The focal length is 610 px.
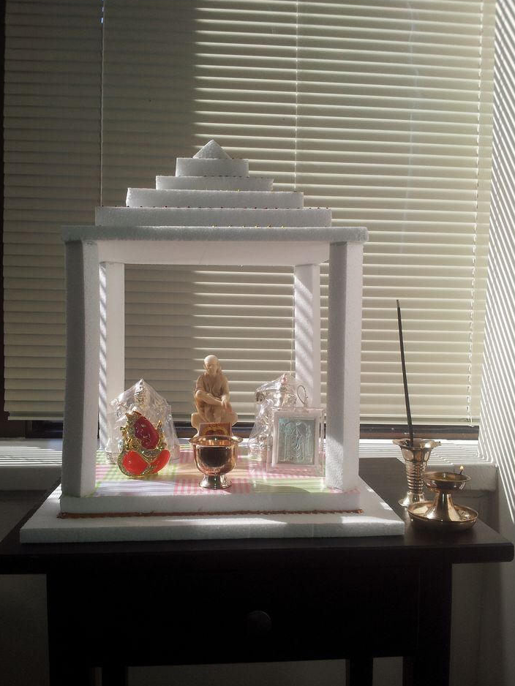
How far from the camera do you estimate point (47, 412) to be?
152cm

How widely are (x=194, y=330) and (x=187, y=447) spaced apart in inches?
13.6

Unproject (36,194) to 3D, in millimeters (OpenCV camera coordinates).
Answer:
(-541, -364, 1484)

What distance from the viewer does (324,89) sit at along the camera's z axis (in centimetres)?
153

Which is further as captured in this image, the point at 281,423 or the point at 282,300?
the point at 282,300

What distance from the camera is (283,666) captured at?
4.96 ft

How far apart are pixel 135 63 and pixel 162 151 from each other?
22cm

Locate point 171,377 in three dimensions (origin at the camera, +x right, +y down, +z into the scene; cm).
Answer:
(-22, 9, 153)

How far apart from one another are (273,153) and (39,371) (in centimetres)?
80

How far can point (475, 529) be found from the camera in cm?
99

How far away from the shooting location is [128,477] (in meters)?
1.05

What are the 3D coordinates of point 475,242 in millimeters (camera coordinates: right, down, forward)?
(564, -260, 1571)

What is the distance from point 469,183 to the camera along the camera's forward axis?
61.8 inches

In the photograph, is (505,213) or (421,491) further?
(505,213)

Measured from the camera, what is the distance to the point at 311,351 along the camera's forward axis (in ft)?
4.22

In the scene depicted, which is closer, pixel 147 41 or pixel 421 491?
pixel 421 491

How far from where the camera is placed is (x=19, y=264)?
1.49 m

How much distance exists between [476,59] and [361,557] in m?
1.30

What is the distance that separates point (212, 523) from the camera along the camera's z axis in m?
0.92

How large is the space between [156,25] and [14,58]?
0.35 metres

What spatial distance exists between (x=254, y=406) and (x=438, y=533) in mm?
650
